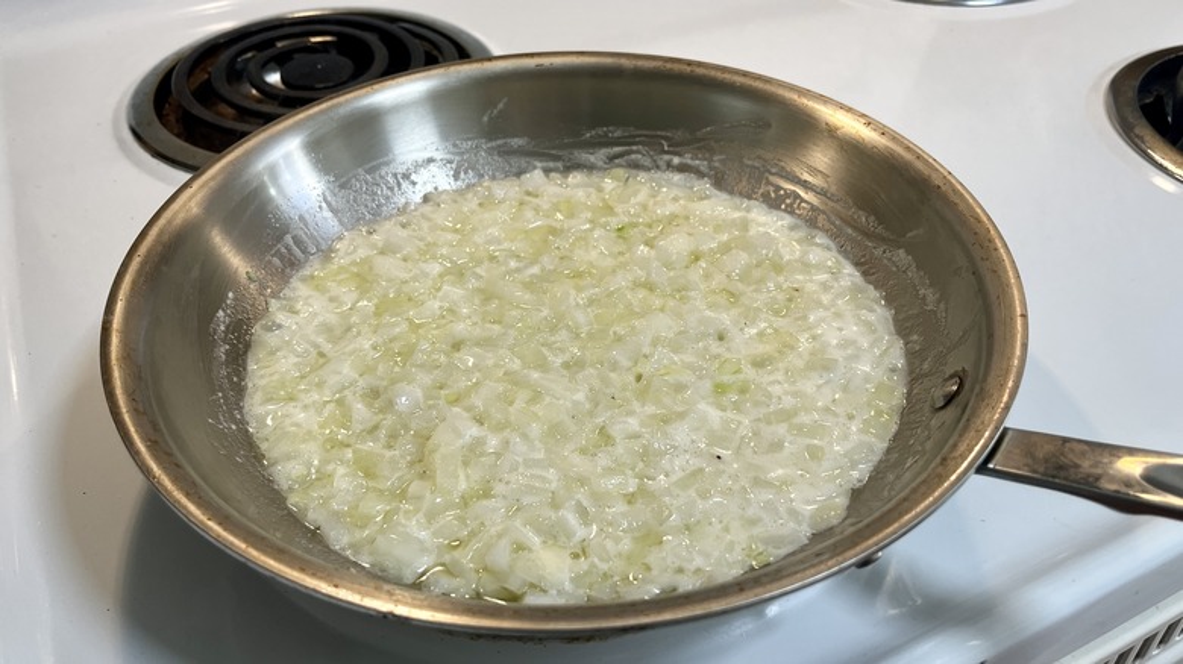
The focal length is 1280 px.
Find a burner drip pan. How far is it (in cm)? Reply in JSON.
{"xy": [278, 75], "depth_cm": 60.0}
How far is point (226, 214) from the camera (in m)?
0.441
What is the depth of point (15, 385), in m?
0.436
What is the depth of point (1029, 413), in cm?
43.1
